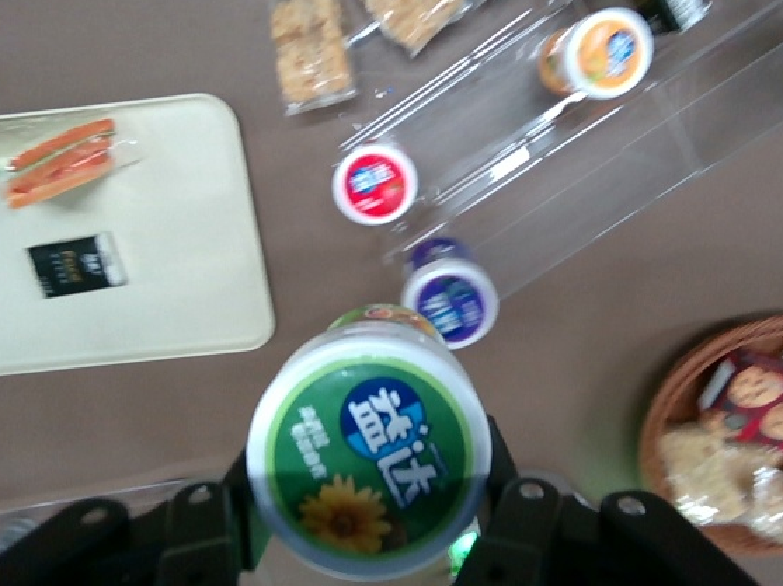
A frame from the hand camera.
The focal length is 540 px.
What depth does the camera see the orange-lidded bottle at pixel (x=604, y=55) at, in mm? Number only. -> 349
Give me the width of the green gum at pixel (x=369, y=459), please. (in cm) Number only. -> 5.4
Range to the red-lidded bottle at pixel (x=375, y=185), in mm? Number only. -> 369
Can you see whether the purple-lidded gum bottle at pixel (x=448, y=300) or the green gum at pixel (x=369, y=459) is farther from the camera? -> purple-lidded gum bottle
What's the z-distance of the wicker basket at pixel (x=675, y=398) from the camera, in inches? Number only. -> 22.0
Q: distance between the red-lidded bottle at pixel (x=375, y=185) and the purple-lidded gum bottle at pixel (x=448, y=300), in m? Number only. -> 0.098
